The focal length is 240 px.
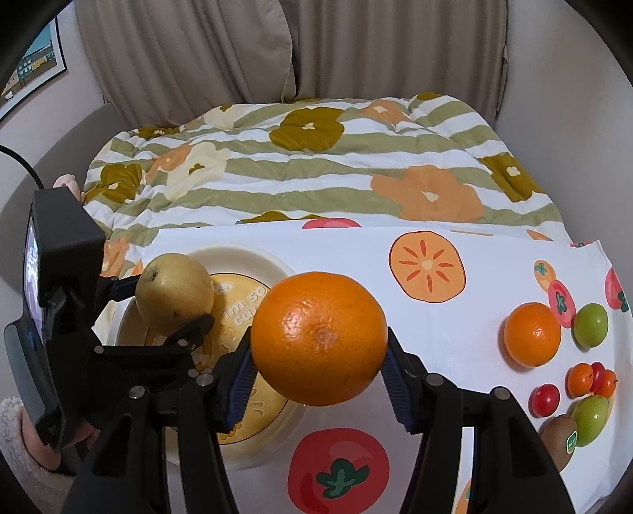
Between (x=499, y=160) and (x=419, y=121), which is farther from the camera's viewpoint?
(x=419, y=121)

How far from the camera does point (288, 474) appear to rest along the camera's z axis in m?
0.13

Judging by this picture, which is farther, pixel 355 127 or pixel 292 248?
pixel 355 127

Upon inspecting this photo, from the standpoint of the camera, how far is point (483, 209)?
1.561 ft

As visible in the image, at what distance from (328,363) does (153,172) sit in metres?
0.95

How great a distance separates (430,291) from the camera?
206 millimetres

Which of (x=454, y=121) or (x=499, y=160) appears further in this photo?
(x=454, y=121)

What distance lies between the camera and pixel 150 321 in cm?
15.9

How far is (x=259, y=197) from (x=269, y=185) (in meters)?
0.05

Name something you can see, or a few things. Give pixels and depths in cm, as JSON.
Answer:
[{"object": "flowered quilt", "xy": [317, 166], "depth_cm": 61.1}]

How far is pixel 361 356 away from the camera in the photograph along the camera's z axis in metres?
0.09

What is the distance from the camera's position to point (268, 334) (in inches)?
3.48

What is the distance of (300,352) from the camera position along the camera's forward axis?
82 mm

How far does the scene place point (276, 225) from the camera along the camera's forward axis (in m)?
0.28

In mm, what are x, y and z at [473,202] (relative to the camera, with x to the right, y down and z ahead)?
(380, -166, 485)

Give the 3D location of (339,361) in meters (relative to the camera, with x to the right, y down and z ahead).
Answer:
(0.008, 0.032, 0.082)

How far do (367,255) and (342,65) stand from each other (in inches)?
41.58

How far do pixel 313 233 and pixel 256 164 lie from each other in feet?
1.60
